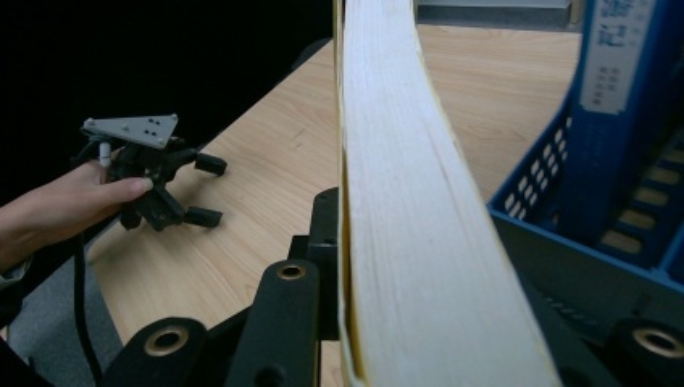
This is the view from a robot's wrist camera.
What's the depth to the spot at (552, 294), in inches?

9

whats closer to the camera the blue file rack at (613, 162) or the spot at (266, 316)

spot at (266, 316)

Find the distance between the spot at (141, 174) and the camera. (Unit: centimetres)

40

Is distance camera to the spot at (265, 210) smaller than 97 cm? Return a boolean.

True

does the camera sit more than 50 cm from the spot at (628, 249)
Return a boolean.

False

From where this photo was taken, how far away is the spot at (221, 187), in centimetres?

48

